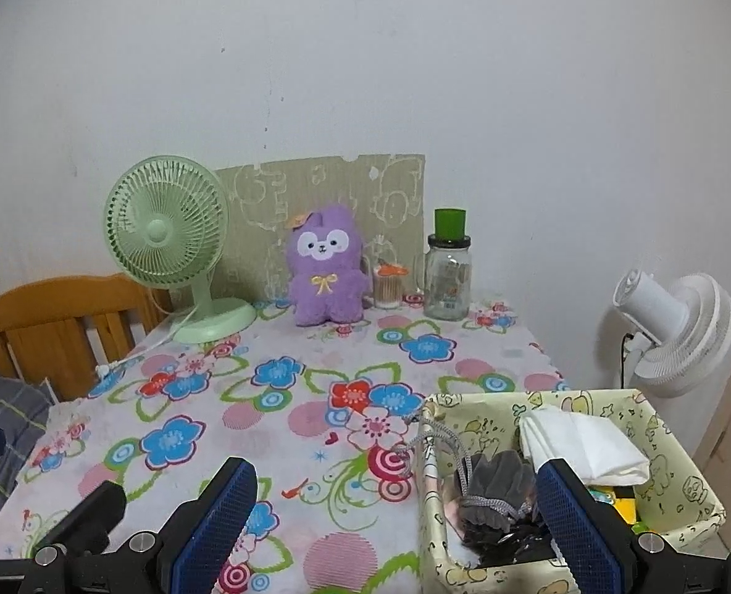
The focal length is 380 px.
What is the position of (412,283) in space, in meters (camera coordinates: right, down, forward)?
(0.094, -0.029, 0.763)

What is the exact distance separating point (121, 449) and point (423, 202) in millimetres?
647

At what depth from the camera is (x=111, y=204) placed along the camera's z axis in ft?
1.613

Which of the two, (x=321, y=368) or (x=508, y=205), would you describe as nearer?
(x=321, y=368)

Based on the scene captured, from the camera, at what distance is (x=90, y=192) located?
0.697 m

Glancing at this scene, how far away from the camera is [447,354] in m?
0.535

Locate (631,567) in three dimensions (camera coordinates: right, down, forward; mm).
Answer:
(54, 53, 48)

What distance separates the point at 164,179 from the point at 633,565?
0.614 metres

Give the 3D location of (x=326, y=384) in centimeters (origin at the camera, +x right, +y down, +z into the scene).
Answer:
(-5.0, 11.1, 47.7)

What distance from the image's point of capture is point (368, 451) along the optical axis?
35.6cm

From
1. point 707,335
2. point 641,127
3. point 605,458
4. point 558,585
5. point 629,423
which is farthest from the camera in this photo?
point 641,127

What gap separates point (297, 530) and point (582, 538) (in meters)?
0.265

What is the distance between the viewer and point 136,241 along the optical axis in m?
0.510

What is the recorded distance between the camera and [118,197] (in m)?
0.489

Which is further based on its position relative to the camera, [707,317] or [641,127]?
[641,127]

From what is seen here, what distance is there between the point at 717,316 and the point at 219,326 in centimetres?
91.6

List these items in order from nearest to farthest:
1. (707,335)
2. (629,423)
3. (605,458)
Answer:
(605,458) → (629,423) → (707,335)

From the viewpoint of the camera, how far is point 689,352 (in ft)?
1.688

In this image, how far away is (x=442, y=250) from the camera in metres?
0.612

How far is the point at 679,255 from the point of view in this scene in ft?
2.327

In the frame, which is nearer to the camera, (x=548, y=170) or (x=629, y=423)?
(x=629, y=423)

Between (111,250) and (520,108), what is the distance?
773 mm

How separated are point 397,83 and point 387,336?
0.472 m
